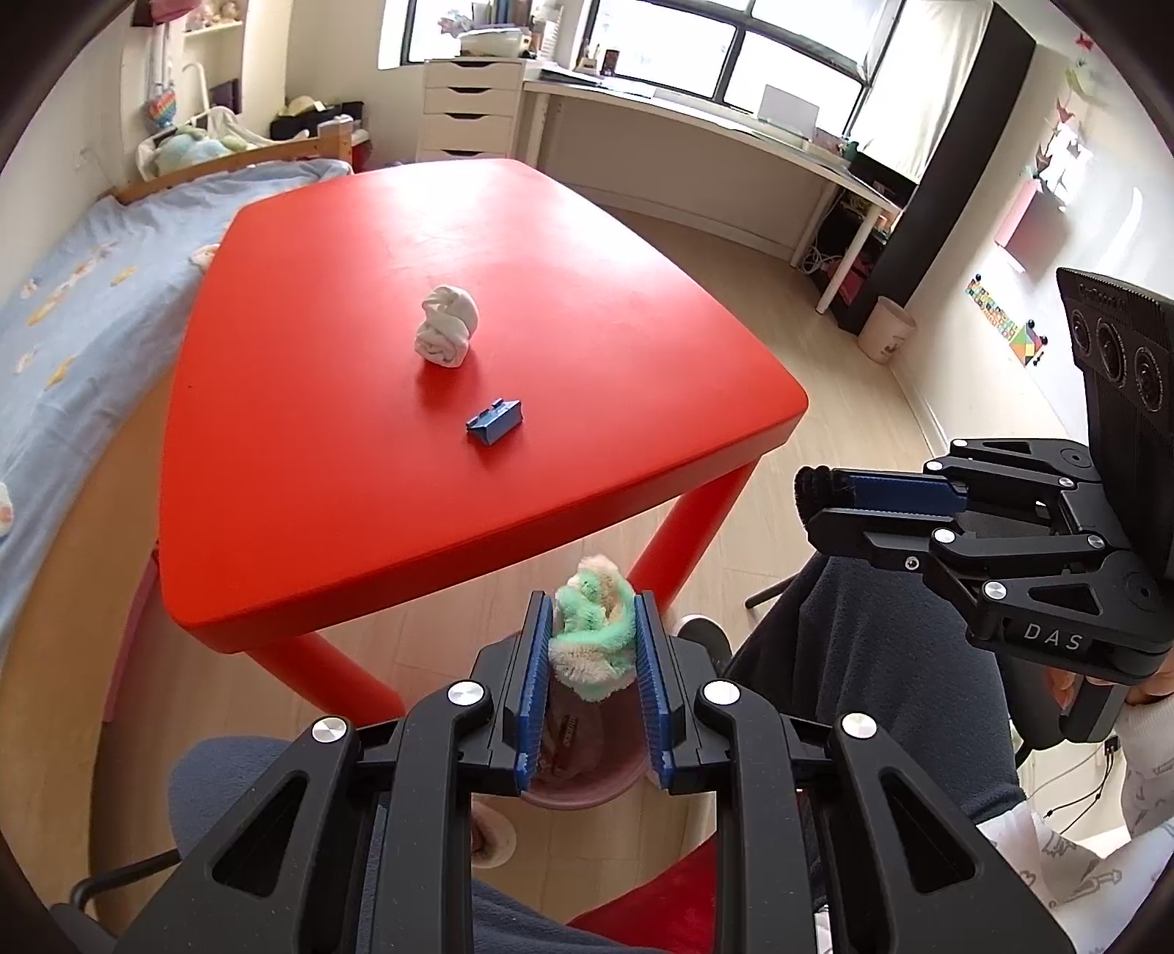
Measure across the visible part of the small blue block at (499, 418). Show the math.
Physical size ≈ 3.6 cm
Edge pixels: (474, 437), (521, 403)
Apparent size = √((521 - 474)² + (437 - 403)²) = 58 px
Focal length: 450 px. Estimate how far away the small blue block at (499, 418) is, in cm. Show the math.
Distance from the camera = focal length × physical size / apparent size = 450 × 3.6 / 58 = 27.9 cm
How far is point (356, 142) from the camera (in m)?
1.358
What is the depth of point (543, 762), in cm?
54.7
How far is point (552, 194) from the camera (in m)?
0.555
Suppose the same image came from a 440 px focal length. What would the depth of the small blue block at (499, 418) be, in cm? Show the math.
Distance from the camera = focal length × physical size / apparent size = 440 × 3.6 / 58 = 27.3 cm
